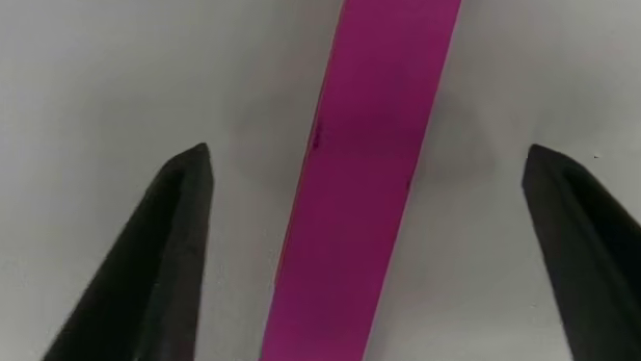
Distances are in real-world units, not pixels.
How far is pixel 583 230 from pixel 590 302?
11mm

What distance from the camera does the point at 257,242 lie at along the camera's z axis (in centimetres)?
14.0

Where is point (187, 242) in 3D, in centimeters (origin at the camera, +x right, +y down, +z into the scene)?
(-2.0, 0.9, 10.0)

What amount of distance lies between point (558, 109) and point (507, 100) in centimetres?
1.0

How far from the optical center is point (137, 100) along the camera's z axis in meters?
0.136

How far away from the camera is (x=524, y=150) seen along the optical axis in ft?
0.438

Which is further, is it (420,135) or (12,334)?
(12,334)

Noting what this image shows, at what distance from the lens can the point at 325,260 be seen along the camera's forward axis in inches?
4.96

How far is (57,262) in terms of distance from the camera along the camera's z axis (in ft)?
0.468

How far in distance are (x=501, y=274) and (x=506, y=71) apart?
0.135 feet

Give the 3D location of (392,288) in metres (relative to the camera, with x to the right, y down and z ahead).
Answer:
(0.015, 0.023, 0.140)

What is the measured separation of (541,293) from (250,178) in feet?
0.212

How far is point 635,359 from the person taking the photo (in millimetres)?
82

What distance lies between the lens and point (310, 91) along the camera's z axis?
13.5cm

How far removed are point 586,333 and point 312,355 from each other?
2.07 inches

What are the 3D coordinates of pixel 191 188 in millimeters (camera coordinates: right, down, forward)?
(-21, 1, 110)

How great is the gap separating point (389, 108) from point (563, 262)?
4.0cm

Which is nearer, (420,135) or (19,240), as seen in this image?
(420,135)

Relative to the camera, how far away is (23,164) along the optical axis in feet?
0.458

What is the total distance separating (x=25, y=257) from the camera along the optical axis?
14.3 centimetres
